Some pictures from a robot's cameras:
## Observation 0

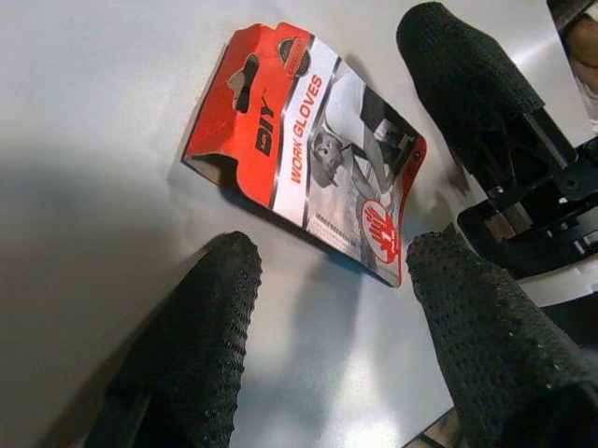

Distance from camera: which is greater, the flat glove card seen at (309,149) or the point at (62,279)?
flat glove card seen at (309,149)

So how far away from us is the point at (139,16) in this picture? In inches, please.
4

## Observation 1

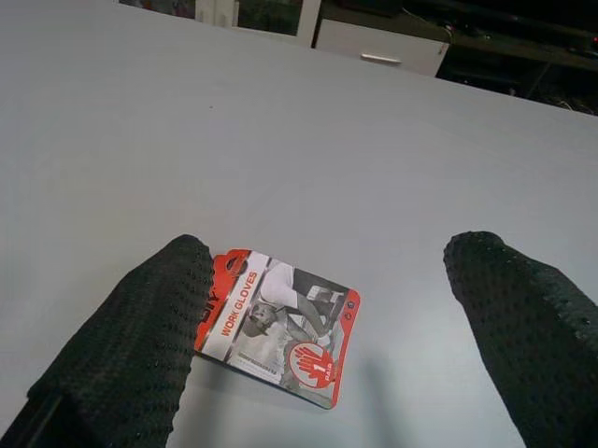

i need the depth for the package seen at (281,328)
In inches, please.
8

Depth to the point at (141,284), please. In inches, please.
3

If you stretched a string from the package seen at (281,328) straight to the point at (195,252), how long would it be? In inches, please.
5

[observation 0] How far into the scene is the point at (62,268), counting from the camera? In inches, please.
3

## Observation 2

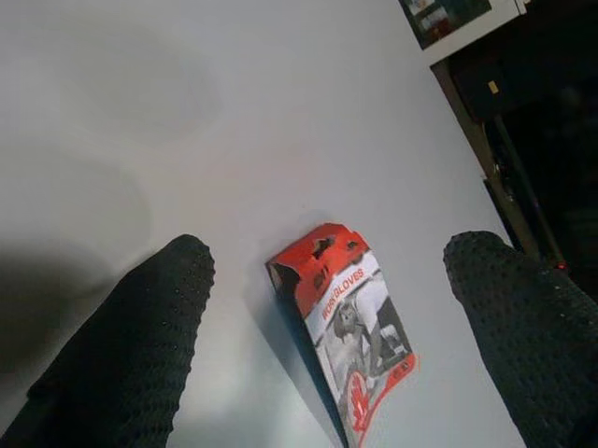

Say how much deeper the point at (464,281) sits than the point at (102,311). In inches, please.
1

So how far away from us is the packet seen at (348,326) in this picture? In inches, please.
7

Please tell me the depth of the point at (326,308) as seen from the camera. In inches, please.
6

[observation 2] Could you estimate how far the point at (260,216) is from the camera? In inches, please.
7

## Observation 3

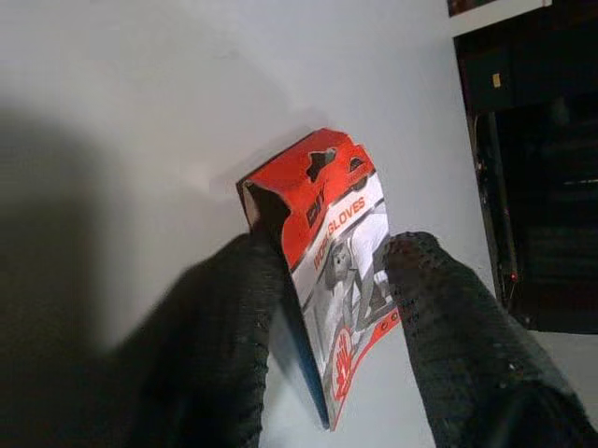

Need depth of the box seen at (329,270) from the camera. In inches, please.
5

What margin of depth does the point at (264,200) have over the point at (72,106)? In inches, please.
1

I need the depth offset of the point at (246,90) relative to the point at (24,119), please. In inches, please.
2

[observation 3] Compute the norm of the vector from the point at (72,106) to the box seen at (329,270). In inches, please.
3

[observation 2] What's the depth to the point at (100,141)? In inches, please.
5

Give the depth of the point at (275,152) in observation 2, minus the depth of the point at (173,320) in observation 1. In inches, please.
5

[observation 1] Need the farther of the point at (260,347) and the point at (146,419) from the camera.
point at (260,347)

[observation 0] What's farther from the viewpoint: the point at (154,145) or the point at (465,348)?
point at (154,145)

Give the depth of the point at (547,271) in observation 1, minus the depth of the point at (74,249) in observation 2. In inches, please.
-1

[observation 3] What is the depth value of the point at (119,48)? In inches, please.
3

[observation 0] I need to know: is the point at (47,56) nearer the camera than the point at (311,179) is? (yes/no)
Yes

